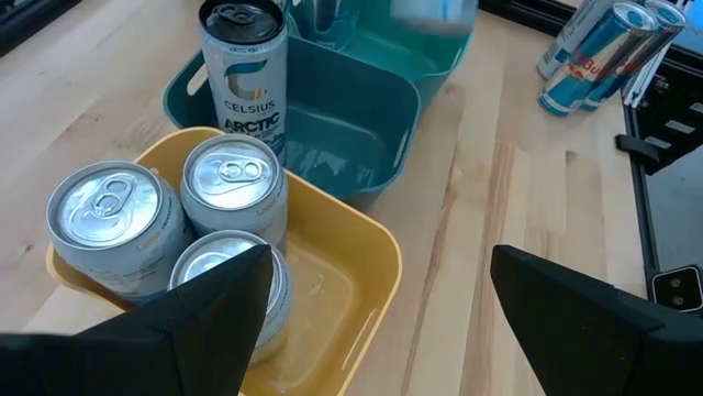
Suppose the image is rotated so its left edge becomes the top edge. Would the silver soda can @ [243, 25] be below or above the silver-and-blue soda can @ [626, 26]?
above

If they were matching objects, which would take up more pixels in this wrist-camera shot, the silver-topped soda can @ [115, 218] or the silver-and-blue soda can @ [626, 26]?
the silver-topped soda can

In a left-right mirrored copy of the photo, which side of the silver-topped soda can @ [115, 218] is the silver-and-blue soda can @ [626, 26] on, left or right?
left

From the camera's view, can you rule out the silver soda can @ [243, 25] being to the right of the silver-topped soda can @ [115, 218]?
no

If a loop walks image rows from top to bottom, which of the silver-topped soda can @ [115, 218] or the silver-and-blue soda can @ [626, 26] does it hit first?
the silver-and-blue soda can

